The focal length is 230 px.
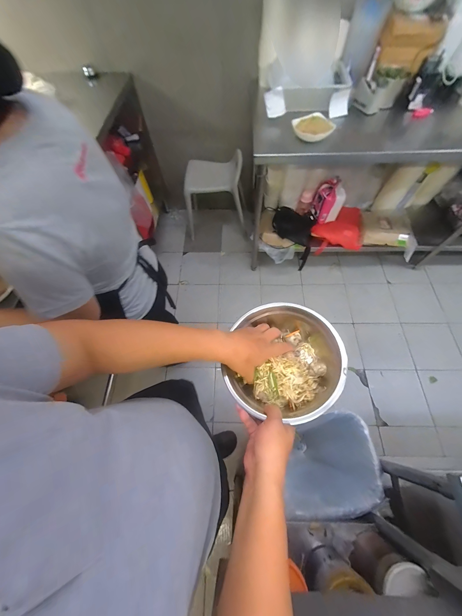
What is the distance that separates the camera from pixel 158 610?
7.38 inches

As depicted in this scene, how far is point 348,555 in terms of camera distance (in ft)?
2.00

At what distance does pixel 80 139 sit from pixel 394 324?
186.7cm

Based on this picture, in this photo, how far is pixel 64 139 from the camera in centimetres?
38.0

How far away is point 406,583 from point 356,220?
1.66 metres

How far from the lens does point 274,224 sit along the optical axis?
149.9cm

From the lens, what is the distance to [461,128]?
47.14 inches

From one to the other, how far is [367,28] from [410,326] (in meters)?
1.63

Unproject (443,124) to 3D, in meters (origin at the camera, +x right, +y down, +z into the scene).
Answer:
(1.167, -1.007, 1.238)

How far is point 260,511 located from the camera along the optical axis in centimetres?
29.4

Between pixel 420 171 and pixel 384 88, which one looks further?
pixel 420 171

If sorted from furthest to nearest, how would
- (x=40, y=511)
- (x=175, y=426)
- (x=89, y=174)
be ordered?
(x=89, y=174) > (x=175, y=426) > (x=40, y=511)

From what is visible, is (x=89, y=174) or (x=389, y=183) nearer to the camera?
(x=89, y=174)

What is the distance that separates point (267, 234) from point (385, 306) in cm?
99.4

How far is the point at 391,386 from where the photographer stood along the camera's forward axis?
138.5 cm

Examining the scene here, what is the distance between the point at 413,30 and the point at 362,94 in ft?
0.97

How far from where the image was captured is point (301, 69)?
42.18 inches

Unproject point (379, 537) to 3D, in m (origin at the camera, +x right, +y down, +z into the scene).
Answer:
(0.414, 0.641, 0.629)

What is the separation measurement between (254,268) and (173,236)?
2.387 ft

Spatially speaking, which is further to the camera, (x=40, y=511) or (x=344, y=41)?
(x=344, y=41)

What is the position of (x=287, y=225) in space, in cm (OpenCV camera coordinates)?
(34.3, -50.2, 137.3)

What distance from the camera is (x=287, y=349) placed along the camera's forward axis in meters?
0.46

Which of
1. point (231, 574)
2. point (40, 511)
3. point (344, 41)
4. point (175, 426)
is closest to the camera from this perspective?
point (40, 511)
